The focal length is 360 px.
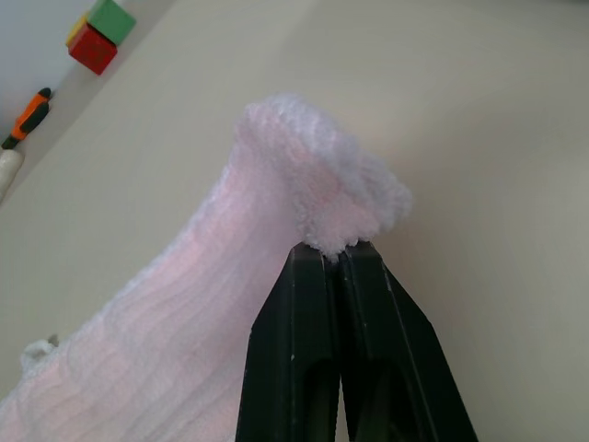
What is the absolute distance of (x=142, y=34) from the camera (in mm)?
413

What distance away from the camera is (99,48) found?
44.0 centimetres

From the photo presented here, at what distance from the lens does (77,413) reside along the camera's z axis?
0.16 m

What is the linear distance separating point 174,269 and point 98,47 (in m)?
0.41

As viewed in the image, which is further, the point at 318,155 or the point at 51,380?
the point at 51,380

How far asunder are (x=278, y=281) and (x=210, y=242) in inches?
3.17

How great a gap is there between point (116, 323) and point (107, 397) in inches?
1.21

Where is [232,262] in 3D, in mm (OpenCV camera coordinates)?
(-22, 17, 138)

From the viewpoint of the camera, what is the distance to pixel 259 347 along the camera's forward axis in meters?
0.06

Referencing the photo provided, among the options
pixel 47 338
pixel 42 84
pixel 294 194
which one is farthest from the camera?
pixel 42 84

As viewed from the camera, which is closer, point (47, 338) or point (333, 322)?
point (333, 322)

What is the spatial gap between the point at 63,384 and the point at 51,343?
7.8 centimetres

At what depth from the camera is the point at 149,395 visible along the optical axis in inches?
5.47

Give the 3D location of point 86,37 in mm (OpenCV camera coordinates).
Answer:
(-245, -215, 429)

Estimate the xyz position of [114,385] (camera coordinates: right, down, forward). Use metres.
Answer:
(-0.075, 0.071, 0.152)

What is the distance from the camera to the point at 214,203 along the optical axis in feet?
0.50

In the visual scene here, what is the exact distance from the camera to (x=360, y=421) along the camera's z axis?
0.06 m

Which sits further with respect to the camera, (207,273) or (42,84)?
(42,84)

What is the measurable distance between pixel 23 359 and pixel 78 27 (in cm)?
41.1

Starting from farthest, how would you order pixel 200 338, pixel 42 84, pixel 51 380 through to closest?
pixel 42 84 > pixel 51 380 > pixel 200 338

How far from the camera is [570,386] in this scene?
0.275ft

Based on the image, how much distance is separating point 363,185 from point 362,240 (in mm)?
13

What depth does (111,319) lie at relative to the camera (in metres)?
0.17
